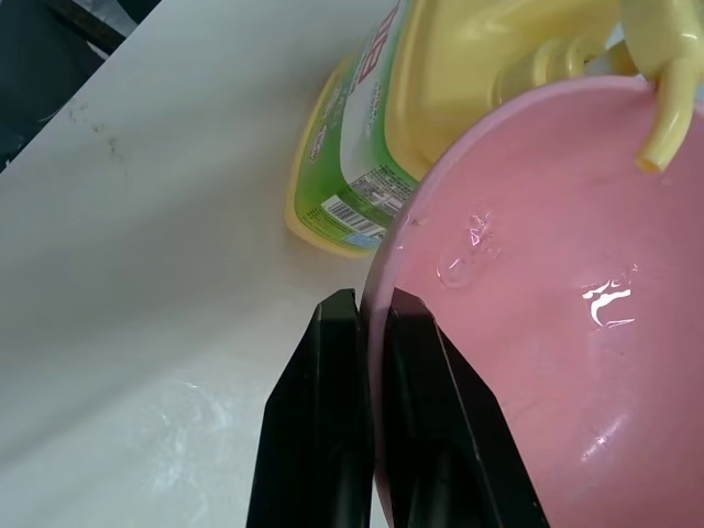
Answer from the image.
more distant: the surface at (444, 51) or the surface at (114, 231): The surface at (114, 231).
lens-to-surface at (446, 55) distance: 128 mm.
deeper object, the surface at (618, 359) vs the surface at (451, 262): The surface at (618, 359).
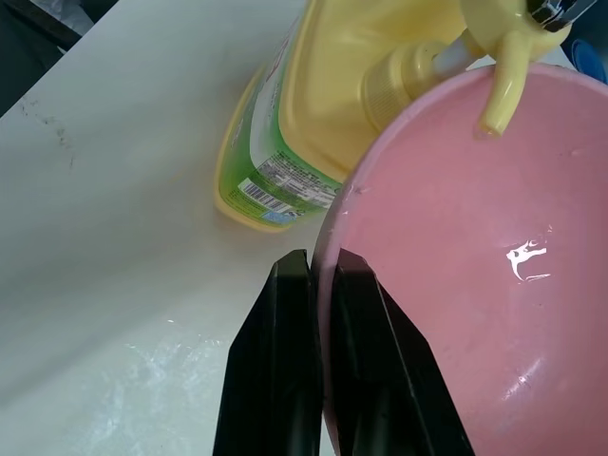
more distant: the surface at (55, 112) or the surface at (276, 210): The surface at (55, 112).
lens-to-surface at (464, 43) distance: 98 mm.
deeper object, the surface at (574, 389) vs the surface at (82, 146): The surface at (82, 146).
